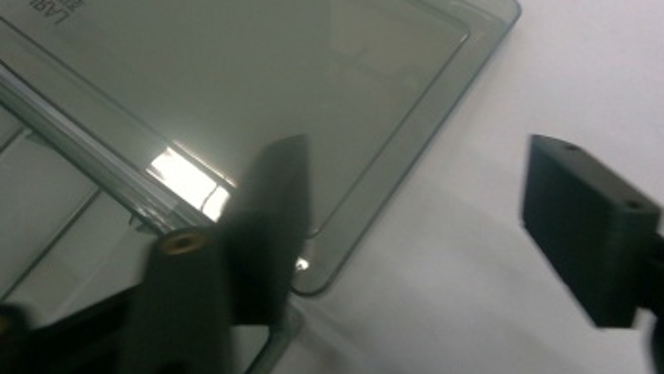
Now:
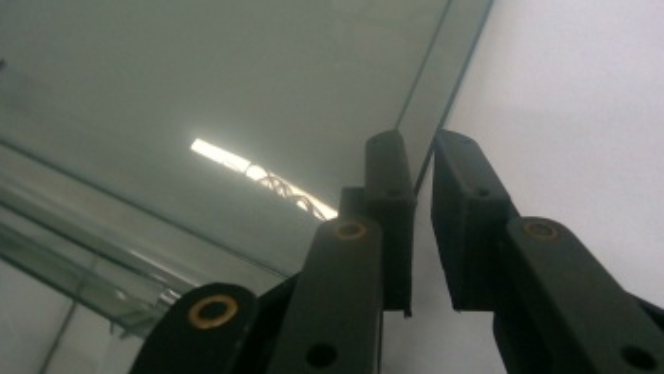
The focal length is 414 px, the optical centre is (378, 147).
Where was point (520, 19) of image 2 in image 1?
[515, 71]
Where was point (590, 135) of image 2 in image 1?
hidden
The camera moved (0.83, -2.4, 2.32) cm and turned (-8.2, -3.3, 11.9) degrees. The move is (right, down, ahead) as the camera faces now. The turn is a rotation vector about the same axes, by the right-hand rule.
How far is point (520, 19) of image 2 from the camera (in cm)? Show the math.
In image 1: (515, 71)
Lens distortion: small
Without the rotation = (515, 71) rotated by (8.2, 3.3, -11.9) degrees = (522, -26)
Shift in y = -26 - 19 = -45 px
Pixels from centre = -26 - 147 = -173 px
Depth = (focal length × move down - pixels from centre × move ahead) / shift = (414 × (-2.4) - (-173) × 2.32) / (-45) = (-993.6 - (-401.36)) / (-45) = -592.24 / (-45) = 13.2 cm
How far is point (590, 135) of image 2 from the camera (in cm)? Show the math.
In image 1: hidden, so can't triangulate
Depth by eye ≈ 12.3 cm
